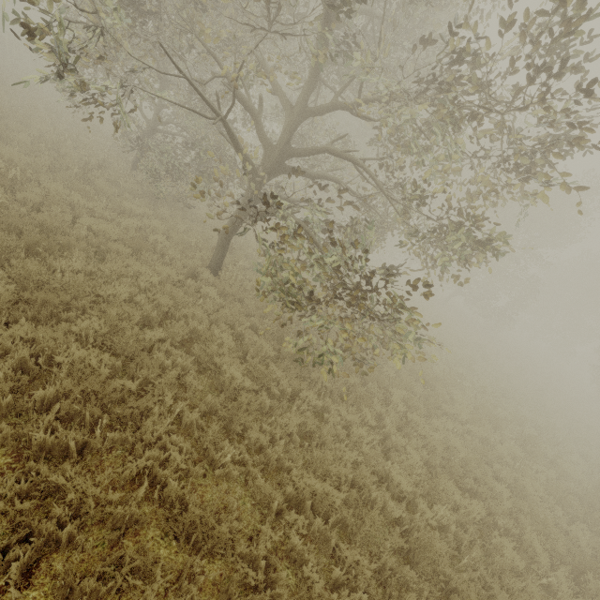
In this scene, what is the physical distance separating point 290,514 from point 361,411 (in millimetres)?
3488

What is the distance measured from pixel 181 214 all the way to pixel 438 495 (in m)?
12.8

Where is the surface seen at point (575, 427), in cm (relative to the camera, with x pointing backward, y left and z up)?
(-1457, -1336, -622)

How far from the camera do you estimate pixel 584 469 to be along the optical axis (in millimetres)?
11023

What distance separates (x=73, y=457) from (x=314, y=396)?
4.25 meters

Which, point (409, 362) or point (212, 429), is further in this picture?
point (409, 362)

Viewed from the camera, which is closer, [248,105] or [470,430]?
[248,105]

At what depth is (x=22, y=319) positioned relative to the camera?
4555 millimetres

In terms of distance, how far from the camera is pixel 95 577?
279 cm

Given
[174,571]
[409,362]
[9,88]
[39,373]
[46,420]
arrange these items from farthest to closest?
[9,88], [409,362], [39,373], [46,420], [174,571]

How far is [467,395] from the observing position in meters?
11.5

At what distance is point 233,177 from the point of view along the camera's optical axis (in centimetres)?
1280

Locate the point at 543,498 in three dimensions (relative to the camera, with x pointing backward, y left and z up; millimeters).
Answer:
(-8070, -6545, -5334)

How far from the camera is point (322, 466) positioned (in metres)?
5.09

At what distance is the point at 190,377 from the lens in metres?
5.10

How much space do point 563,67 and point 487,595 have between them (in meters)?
7.89

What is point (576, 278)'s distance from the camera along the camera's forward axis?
103ft

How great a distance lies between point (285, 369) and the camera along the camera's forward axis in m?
7.11

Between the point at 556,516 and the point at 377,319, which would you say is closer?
the point at 377,319

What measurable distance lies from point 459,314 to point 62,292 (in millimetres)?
29770

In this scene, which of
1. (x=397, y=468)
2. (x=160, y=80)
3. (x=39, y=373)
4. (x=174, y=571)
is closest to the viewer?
(x=174, y=571)

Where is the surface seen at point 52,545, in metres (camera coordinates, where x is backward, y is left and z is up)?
(-2.99, 2.47, -2.45)
